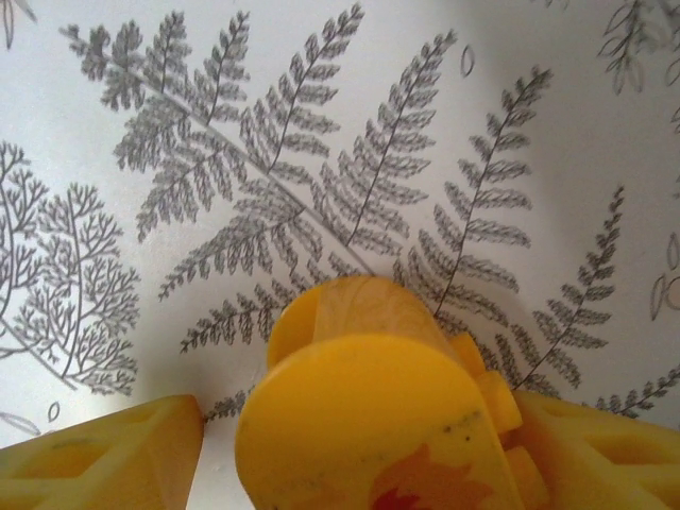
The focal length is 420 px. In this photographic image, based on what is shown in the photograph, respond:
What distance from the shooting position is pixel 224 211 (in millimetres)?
84

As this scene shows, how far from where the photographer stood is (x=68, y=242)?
0.277ft

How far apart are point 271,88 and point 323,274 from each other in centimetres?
3.8

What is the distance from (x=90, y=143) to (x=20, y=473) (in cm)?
5.8

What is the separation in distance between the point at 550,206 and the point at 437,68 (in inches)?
1.42

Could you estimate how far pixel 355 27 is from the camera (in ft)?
0.252

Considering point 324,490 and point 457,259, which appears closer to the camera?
point 324,490

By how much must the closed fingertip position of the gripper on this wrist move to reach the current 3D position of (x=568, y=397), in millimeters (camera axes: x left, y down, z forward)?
(-51, -3, 1)

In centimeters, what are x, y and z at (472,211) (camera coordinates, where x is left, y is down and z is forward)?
(-2.6, -0.9, 8.5)

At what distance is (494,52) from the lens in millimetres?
78

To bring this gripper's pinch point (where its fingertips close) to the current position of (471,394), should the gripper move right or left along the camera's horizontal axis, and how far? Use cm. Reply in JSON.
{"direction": "right", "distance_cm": 1.7}

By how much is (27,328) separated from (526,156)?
0.111 meters

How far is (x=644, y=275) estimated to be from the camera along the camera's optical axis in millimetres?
88

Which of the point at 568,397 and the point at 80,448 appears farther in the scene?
the point at 568,397

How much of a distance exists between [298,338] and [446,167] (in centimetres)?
4.6

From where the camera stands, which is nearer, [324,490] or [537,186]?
[324,490]

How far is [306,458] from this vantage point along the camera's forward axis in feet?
0.200

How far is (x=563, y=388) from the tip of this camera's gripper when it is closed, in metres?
0.049

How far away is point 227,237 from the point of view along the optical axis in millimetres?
85

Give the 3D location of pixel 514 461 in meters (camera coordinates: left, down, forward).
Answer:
(-0.031, 0.038, 0.075)

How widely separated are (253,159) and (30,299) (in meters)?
0.056

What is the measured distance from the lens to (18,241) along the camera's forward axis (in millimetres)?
84

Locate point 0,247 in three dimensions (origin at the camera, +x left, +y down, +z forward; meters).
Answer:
(0.070, -0.002, 0.084)

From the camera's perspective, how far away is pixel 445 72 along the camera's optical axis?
79 millimetres
